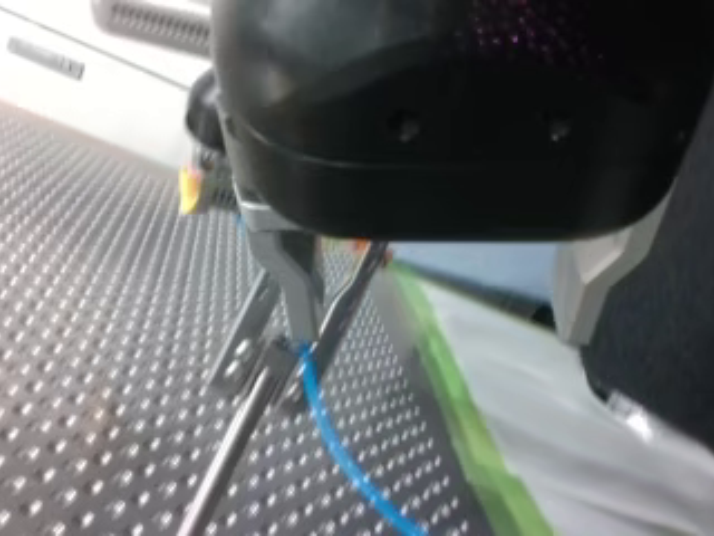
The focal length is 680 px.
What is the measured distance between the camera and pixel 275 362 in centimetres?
20.5

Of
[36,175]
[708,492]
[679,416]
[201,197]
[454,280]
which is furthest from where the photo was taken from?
[454,280]

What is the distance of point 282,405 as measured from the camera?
210 millimetres

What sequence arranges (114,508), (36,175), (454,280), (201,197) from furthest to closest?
(454,280), (36,175), (201,197), (114,508)

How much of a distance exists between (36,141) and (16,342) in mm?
383

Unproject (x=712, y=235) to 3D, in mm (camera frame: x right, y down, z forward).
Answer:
(404, -37, 755)

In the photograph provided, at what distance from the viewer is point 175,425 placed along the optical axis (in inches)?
14.07

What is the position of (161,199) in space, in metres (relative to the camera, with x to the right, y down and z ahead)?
(-0.196, -0.068, 0.697)

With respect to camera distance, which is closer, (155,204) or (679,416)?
(155,204)

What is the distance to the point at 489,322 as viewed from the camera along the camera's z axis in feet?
2.754

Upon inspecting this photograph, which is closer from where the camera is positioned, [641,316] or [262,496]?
[262,496]

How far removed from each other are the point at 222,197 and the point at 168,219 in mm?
247

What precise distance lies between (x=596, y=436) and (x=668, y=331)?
0.720 ft

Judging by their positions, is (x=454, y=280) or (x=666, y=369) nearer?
(x=666, y=369)

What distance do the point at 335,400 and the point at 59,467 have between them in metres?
0.198

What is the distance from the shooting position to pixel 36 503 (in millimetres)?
274

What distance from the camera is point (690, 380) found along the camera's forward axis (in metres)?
0.773

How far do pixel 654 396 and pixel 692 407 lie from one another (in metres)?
0.044

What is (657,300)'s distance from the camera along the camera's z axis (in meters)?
0.801

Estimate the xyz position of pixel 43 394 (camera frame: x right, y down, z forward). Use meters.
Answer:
(-0.151, 0.061, 0.336)

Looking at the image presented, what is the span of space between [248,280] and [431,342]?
18.8 cm

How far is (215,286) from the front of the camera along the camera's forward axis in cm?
55.1

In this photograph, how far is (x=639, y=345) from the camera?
81.5 cm
